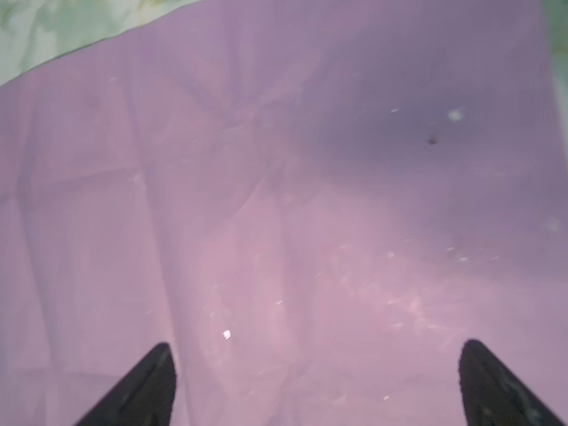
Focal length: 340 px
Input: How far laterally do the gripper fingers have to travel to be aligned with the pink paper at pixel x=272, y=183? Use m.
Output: 0.019 metres left.
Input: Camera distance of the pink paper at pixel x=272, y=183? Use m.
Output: 0.181 metres.
